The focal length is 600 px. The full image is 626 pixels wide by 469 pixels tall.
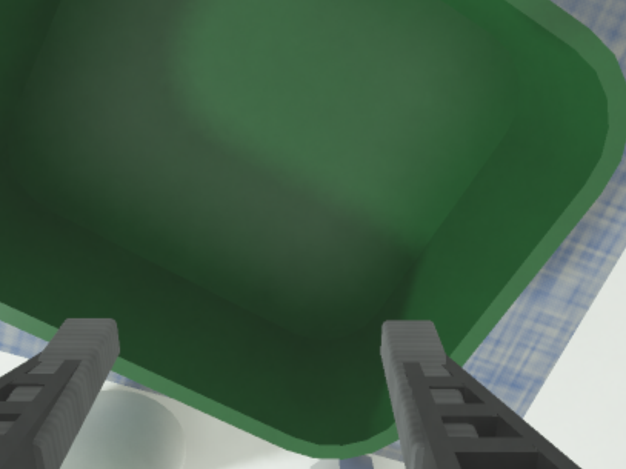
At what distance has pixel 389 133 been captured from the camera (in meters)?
0.291

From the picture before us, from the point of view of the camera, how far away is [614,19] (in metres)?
0.279

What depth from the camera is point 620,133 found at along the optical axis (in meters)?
0.208

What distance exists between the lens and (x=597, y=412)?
1.181 ft

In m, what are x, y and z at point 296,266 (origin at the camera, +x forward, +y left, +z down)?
(0.315, 0.009, 0.017)

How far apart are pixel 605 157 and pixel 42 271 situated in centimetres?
22.4

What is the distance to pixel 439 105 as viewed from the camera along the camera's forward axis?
287 mm

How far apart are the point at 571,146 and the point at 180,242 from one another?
0.614 feet

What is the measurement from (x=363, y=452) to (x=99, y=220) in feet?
0.558

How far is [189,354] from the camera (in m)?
0.260

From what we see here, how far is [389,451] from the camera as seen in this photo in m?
0.365

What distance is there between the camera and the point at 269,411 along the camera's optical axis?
10.08 inches

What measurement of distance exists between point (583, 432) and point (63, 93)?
1.141 feet

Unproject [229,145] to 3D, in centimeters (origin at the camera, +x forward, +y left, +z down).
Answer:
(29.0, 4.0, -4.3)
